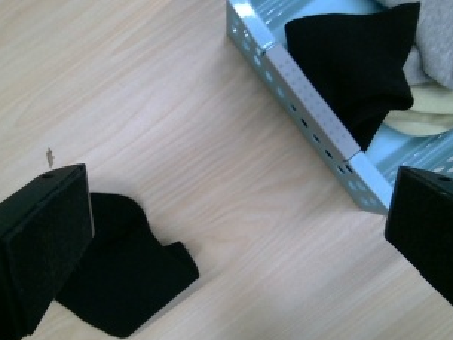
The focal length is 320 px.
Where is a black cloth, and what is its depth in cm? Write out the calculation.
Position in the image: (132, 273)
Endpoints: (75, 312), (149, 230)
Apparent size = sqrt((149 - 75)^2 + (312 - 230)^2) = 110 px
Actual size ≈ 8.7 cm
Distance from the camera = focal length * actual size / apparent size = 320 * 8.7 / 110 = 25.3 cm
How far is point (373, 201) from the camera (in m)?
0.223
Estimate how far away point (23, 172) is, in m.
0.263
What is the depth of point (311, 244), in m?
0.261
